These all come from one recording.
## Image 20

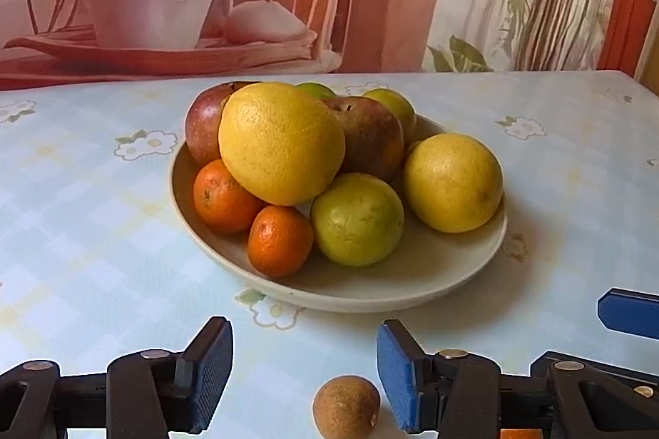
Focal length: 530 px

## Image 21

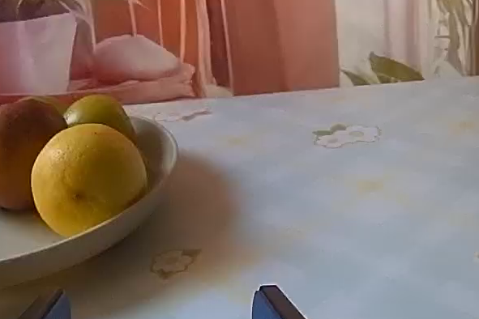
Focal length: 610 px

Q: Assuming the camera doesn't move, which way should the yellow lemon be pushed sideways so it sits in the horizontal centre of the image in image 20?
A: left
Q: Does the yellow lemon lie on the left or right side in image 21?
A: left
